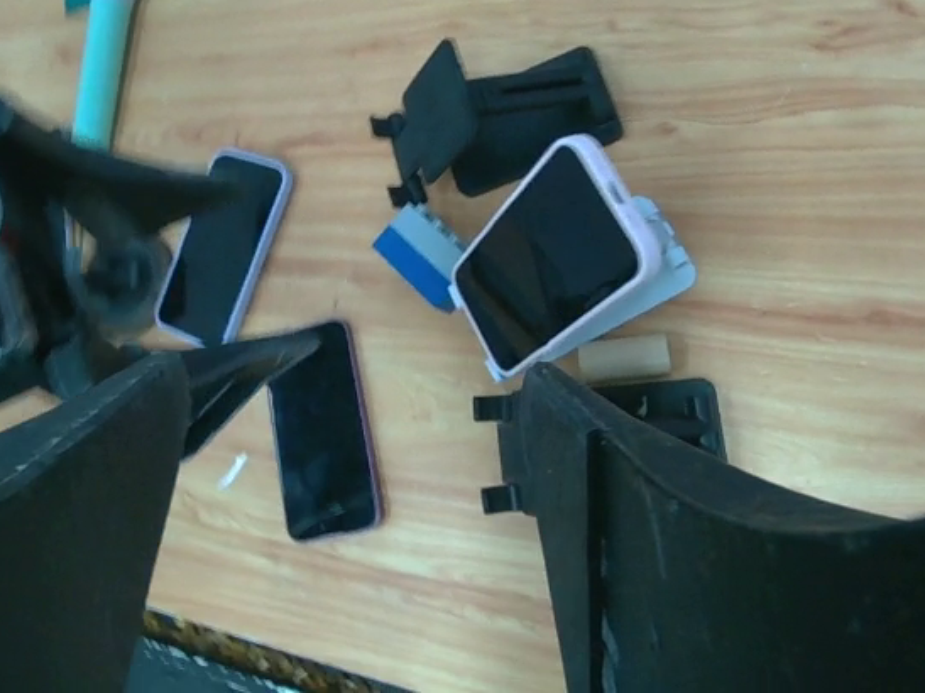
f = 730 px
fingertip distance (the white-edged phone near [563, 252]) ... 222 mm.
